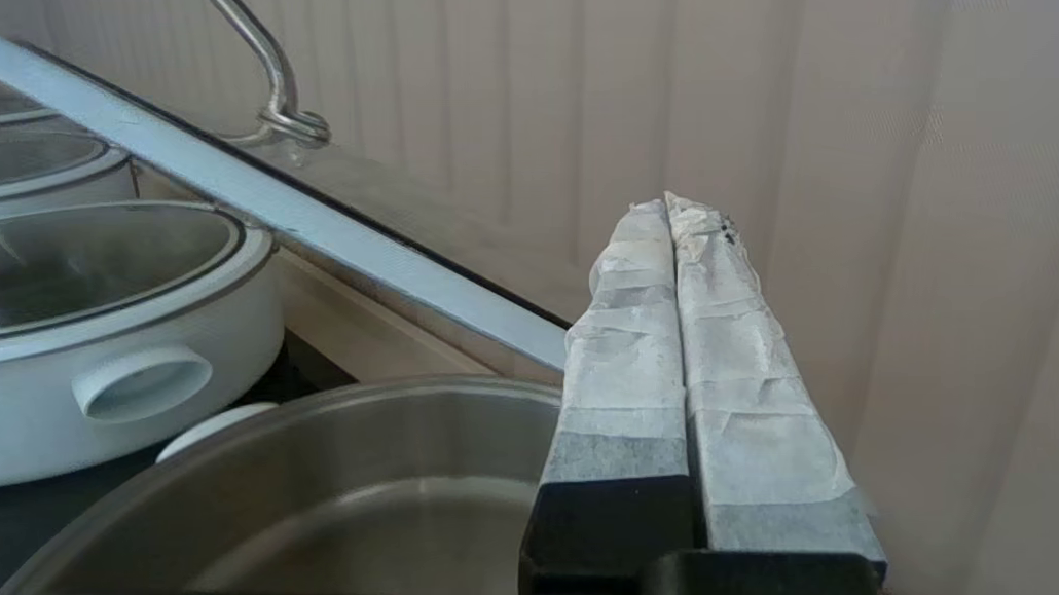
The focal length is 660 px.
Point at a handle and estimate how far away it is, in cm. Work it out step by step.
Location: (154, 377)
Edges: (133, 352), (155, 416)
Size in the image = √((155 - 133)² + (416 - 352)²) = 68 px
Actual size ≈ 4.7 cm
Depth = focal length × actual size / size in the image = 660 × 4.7 / 68 = 45.6 cm
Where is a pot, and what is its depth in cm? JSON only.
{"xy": [122, 326], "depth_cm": 46.1}
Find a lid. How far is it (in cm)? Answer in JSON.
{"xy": [63, 264], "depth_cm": 64.8}
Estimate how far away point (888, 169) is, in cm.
31.2
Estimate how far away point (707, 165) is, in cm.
38.2
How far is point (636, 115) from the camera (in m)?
0.407
